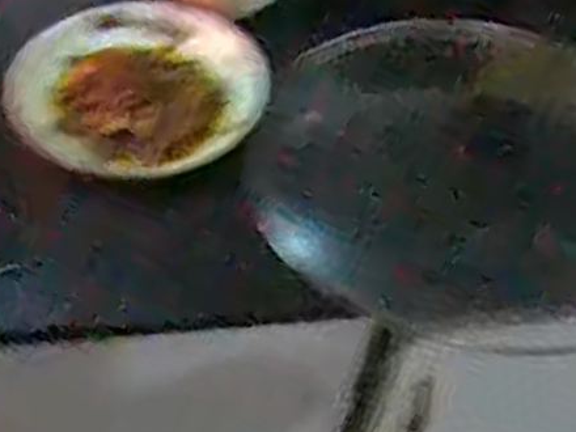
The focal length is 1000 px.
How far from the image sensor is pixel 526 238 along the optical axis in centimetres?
85.4

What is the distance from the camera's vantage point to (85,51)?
816 millimetres

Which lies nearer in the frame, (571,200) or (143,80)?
(143,80)

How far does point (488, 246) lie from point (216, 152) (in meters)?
0.230

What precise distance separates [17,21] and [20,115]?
0.843ft

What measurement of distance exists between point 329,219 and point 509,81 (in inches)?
7.75

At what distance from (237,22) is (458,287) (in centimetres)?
29.0

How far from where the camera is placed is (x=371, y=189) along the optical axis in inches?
32.23

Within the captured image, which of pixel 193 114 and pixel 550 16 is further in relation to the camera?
pixel 550 16

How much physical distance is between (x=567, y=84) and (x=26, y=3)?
0.506 m

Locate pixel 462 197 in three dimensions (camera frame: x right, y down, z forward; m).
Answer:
(0.135, -0.014, 0.829)

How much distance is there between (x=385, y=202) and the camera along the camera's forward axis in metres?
0.822

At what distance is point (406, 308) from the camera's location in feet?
2.711

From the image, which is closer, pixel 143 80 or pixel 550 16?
pixel 143 80

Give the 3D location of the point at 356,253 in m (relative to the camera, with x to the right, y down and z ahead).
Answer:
(0.053, 0.030, 0.821)

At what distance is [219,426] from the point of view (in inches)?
38.08

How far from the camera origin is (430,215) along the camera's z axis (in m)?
0.828

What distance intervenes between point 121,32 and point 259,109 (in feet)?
0.480

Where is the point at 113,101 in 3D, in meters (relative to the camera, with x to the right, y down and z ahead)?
(-0.137, -0.090, 0.781)

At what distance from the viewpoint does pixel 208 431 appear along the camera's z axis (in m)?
0.971

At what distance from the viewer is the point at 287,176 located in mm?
804
